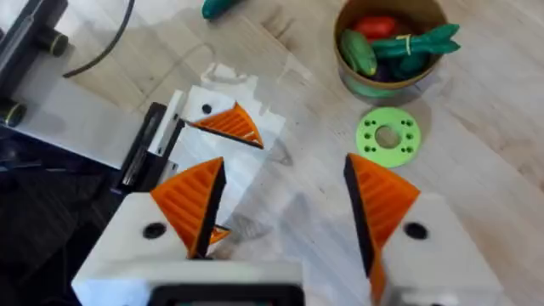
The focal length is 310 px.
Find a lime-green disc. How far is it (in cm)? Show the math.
Pixel: (389, 117)
Edge pixels: (356, 137), (420, 137)
Span in the image = 420 - 356 = 64 px
Actual span ≈ 8.7 cm
Distance from the camera = focal length · actual span / span in the image = 310 · 8.7 / 64 = 42.1 cm
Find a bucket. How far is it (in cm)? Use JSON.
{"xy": [418, 14], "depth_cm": 41.6}
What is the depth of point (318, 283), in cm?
45.3
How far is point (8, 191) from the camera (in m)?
1.537
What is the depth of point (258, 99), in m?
0.507
